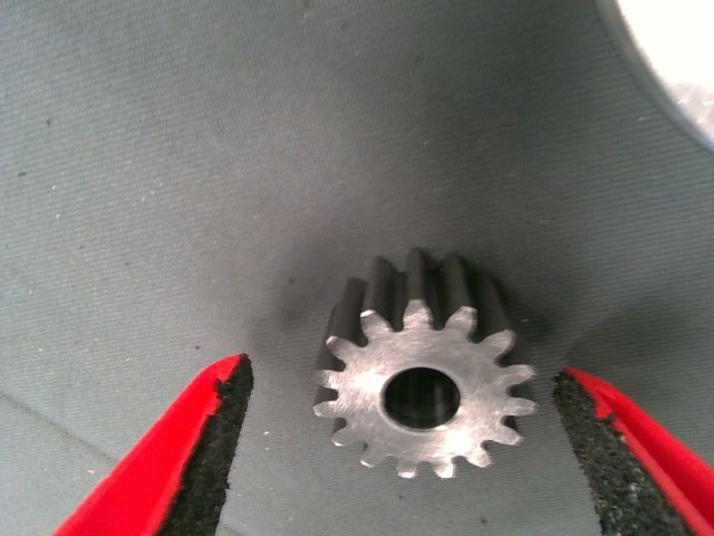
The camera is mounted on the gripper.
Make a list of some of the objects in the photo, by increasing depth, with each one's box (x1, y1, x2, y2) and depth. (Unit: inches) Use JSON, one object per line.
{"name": "round metal object", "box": [598, 0, 714, 150], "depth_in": 2.7}
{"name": "metal gear", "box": [313, 250, 536, 478], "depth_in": 3.5}

